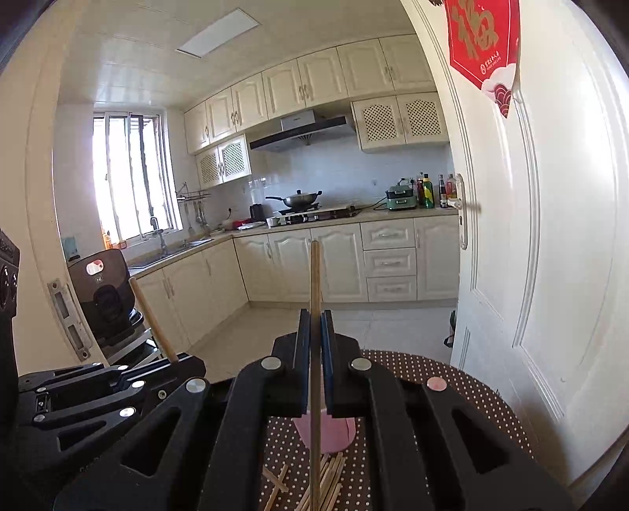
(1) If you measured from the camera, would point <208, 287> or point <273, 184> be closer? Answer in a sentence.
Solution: Point <208, 287> sits closer.
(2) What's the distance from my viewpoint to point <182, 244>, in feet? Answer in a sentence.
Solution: Its depth is about 7.0 ft.
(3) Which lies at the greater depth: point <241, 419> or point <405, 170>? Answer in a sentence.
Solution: Point <405, 170>, it's more distant.
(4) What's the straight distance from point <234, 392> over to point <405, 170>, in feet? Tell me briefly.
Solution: roughly 7.3 ft
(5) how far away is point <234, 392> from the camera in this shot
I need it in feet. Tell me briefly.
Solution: Roughly 0.2 ft from the viewpoint.
